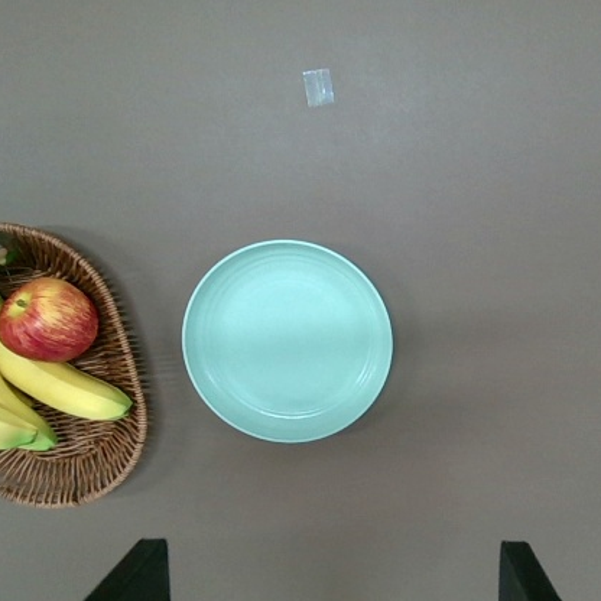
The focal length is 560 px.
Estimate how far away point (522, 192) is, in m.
0.526
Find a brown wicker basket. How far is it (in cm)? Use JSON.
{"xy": [85, 465], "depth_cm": 56.5}
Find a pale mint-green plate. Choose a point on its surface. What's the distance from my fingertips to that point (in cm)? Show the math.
Where the fingertips would meet: pixel (336, 553), depth ≈ 16.4 cm
Pale mint-green plate: pixel (288, 340), depth ≈ 55.1 cm
Ahead = object depth - fingertip depth = 55.1 - 16.4 = 38.7 cm
Right of the fingertips ≈ -7.1 cm
Down from the fingertips ≈ -6.3 cm
Distance = sqrt(ahead^2 + right^2 + down^2) = sqrt(38.7^2 + (-7.1)^2 + (-6.3)^2) = 39.8 cm
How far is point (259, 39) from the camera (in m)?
0.492
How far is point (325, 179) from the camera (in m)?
0.520
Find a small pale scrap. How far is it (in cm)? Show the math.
Position in the image: (320, 87)
Opposite edges: (315, 70), (321, 104)
Size in the image = sqrt((321 - 315)^2 + (104 - 70)^2) = 35 px
Actual size ≈ 3.0 cm
Distance = focal length * actual size / size in the image = 560 * 3.0 / 35 = 48.0 cm
